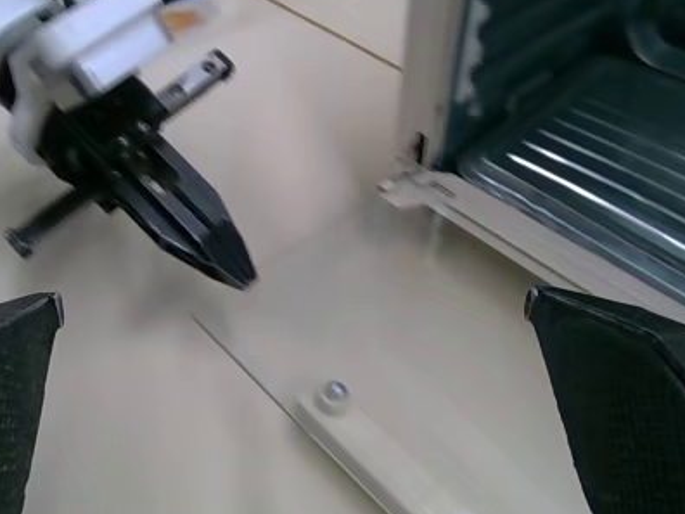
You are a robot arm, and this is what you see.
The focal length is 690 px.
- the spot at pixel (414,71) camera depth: 319 mm
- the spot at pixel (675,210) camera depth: 334 mm
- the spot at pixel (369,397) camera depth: 287 mm
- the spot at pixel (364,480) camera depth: 261 mm
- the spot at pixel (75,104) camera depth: 260 mm
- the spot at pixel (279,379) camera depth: 294 mm
